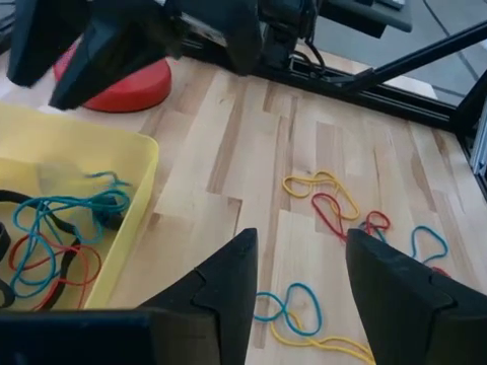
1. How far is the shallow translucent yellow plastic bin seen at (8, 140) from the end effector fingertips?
356 millimeters.
